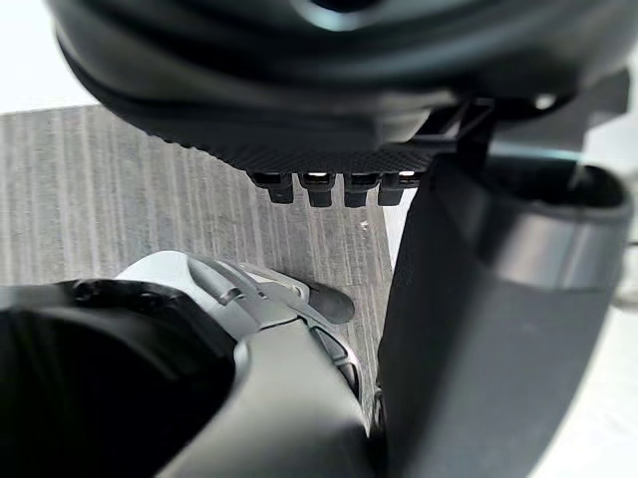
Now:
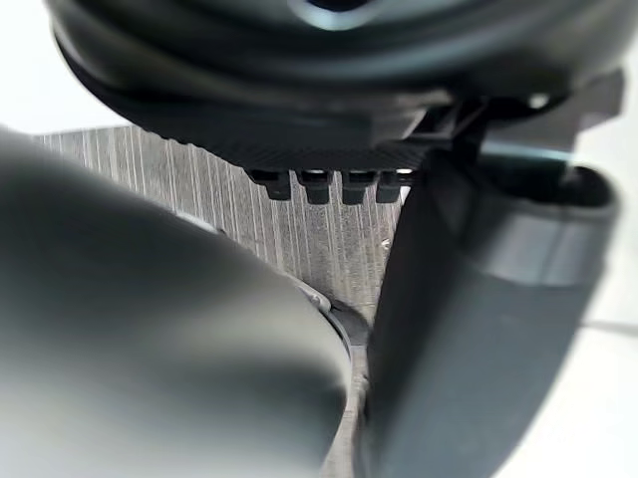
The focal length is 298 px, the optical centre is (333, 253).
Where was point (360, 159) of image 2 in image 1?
on the gripper
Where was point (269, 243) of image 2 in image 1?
[247, 224]
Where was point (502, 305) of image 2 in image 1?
moved
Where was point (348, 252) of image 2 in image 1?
[328, 233]
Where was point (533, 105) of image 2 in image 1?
moved
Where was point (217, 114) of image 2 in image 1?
on the gripper
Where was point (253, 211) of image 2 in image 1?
[230, 192]
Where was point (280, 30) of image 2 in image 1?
on the gripper
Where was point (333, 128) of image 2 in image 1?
on the gripper
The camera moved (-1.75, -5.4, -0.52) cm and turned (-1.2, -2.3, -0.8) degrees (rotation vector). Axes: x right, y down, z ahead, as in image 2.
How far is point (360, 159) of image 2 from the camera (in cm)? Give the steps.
In image 1: it moves with the camera, so can't triangulate
Estimated depth ~ 6.9 cm
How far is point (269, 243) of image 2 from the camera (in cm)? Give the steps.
In image 1: (247, 224)
Lens distortion: small
Corrected for the turn = (247, 224) rotated by (1.2, 2.3, 0.8) degrees = (260, 217)
Parallax in y = 217 - 243 = -26 px
Pixels from centre = 217 - 253 = -36 px
Depth = (focal length * move down - pixels from centre * move ahead) / parallax = (298 * (-5.4) - (-36) * (-0.52)) / (-26) = (-1609.2 - 18.72) / (-26) = -1627.92 / (-26) = 62.6 cm
